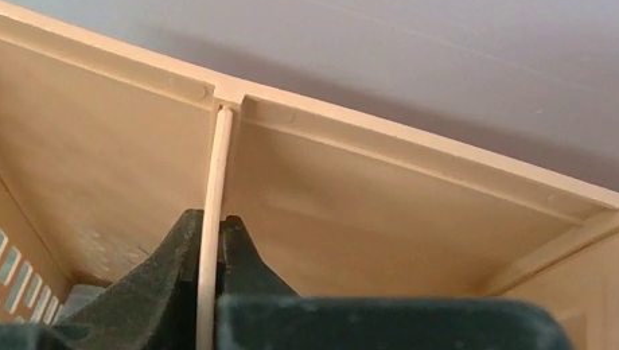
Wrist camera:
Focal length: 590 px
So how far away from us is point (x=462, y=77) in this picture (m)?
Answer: About 0.207 m.
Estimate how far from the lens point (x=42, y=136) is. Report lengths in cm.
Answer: The depth is 15.8 cm.
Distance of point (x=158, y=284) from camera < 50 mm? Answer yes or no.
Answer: No.
